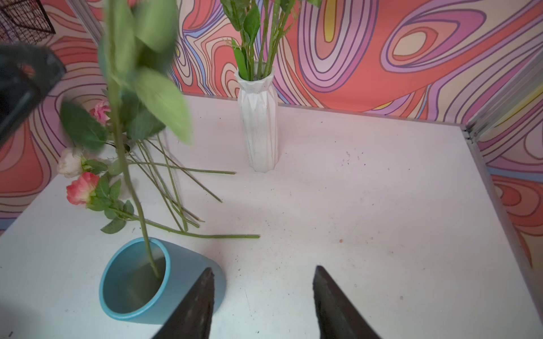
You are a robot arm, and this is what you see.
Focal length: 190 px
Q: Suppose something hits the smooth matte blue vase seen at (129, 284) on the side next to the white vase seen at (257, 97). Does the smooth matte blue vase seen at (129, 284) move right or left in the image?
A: left
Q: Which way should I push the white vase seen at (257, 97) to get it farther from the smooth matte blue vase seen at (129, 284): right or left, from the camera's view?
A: right
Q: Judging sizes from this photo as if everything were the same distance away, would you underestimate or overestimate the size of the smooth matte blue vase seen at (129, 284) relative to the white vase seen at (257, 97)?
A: overestimate
